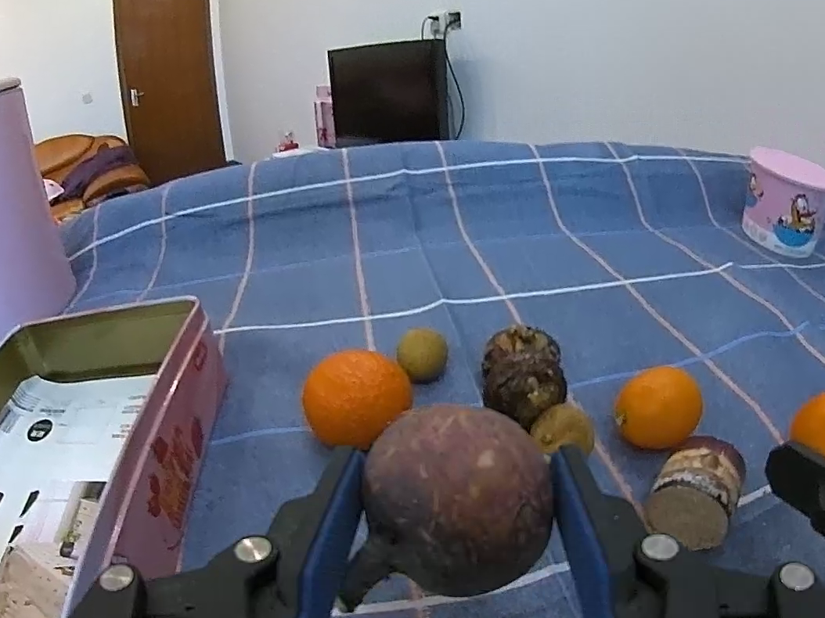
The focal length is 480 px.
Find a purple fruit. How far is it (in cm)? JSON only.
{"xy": [459, 498], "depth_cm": 9.4}
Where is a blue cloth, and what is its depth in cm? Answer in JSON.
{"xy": [548, 238], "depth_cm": 38.8}
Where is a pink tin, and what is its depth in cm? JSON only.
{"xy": [177, 426], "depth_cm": 17.1}
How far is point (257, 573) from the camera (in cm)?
7.0
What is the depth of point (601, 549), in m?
0.078
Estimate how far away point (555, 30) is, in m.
1.205
